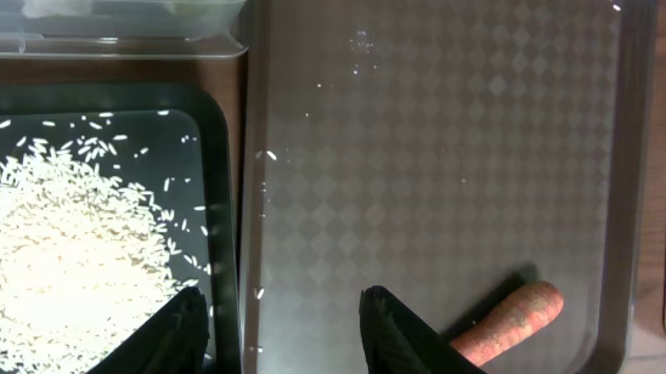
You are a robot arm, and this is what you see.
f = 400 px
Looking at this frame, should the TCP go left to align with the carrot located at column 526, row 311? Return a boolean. False
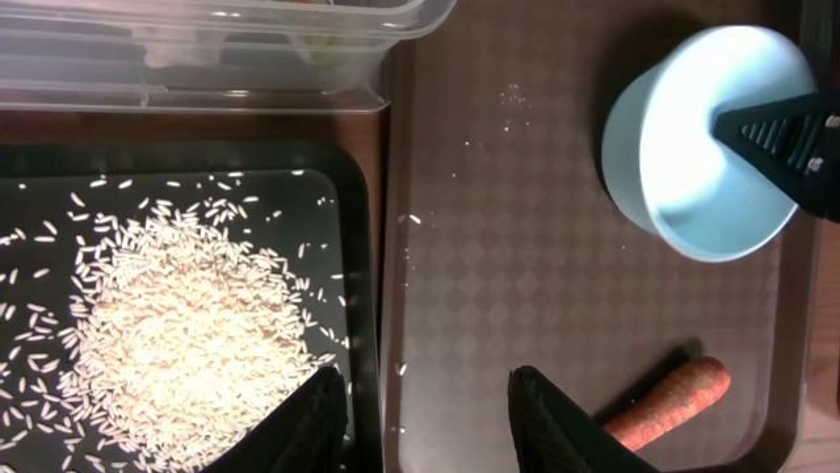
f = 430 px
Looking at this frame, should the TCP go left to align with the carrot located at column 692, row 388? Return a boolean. False
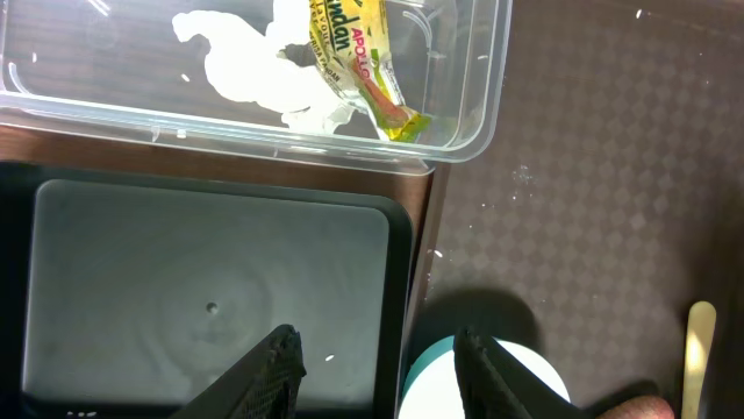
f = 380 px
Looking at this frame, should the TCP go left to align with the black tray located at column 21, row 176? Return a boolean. True
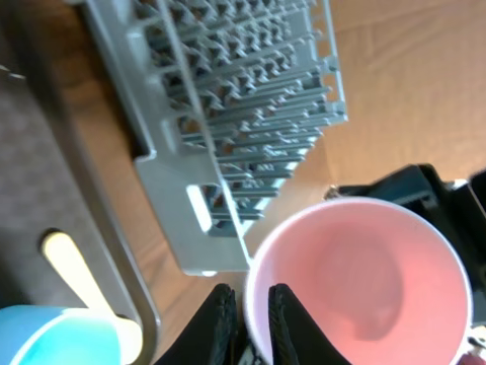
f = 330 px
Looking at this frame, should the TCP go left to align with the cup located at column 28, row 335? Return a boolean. True
